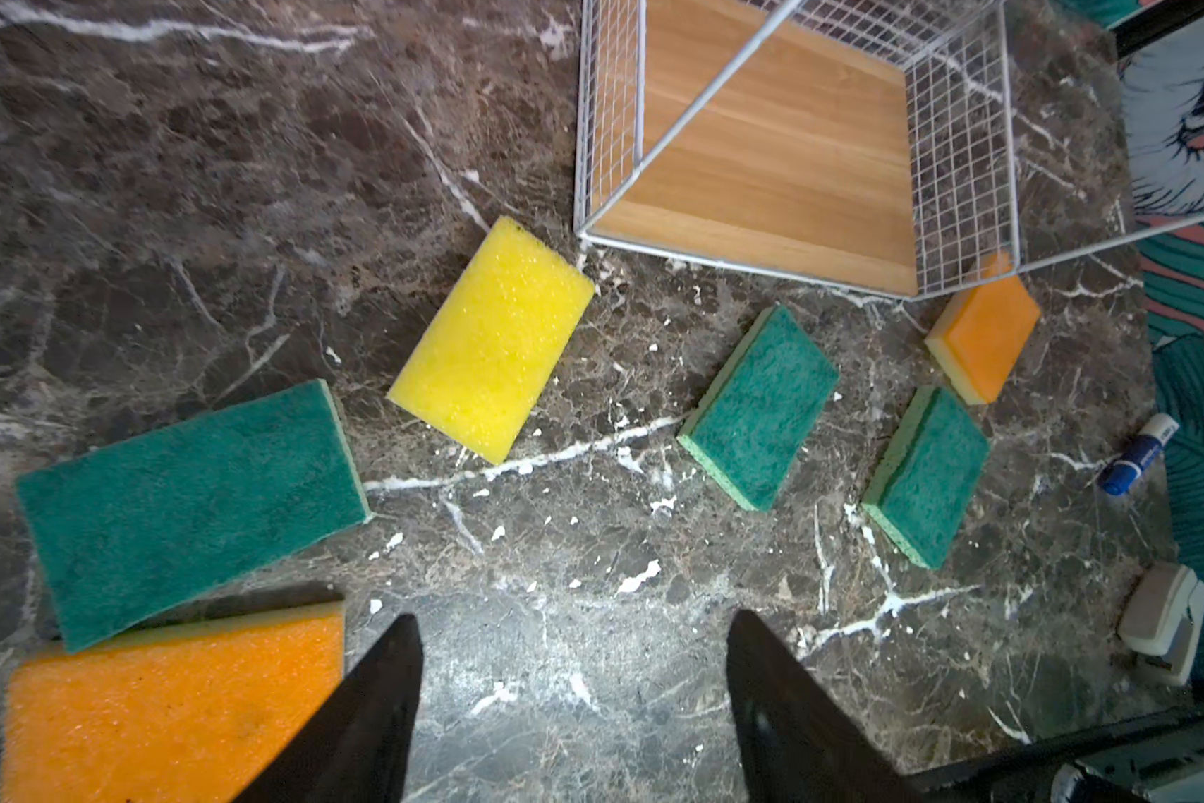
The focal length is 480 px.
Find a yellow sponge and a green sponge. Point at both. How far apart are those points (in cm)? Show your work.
Yellow sponge: at (469, 384), depth ≈ 25.3 cm
Green sponge: at (187, 504), depth ≈ 20.7 cm
Difference in the image plane ≈ 12.3 cm
Depth difference = 25.3 − 20.7 = 4.6 cm
Straight-line distance = √(difference in the image plane² + depth difference²) = √(12.3² + 4.6²) = 13.1 cm
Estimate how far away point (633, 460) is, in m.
0.303
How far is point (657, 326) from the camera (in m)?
0.320
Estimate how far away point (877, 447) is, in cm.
37.5
